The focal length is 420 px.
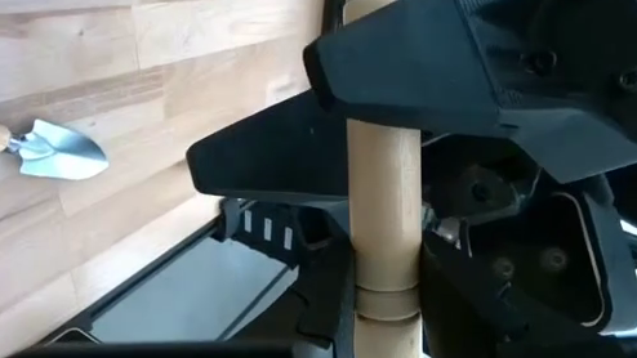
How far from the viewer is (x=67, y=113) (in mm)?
287

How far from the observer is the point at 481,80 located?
3.11 inches

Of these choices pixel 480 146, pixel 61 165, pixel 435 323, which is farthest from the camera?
pixel 61 165

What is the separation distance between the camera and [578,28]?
8.8 cm

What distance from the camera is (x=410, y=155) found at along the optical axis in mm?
88

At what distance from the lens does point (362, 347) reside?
0.315ft

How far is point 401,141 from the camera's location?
3.41 inches

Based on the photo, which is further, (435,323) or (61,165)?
(61,165)

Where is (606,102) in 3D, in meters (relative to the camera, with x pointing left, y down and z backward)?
(-0.063, -0.017, -0.088)

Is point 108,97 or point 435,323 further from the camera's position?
point 108,97

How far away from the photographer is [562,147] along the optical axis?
0.301 feet

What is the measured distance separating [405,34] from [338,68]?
0.015 metres

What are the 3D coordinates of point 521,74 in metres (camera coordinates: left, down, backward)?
(-0.043, -0.022, -0.086)

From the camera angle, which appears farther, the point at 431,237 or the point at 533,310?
the point at 431,237

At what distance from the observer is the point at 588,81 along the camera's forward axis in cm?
8.8

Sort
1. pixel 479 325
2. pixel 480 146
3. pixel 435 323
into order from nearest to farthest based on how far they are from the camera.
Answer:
pixel 479 325 → pixel 435 323 → pixel 480 146

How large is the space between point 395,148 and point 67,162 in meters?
0.279

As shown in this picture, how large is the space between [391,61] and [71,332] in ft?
1.177

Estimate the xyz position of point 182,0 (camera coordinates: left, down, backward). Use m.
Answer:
(0.109, -0.144, -0.341)

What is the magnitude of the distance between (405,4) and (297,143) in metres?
0.053

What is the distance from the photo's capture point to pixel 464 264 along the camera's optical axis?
0.271ft

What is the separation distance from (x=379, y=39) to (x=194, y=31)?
1.080 feet

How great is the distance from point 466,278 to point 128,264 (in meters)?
0.370
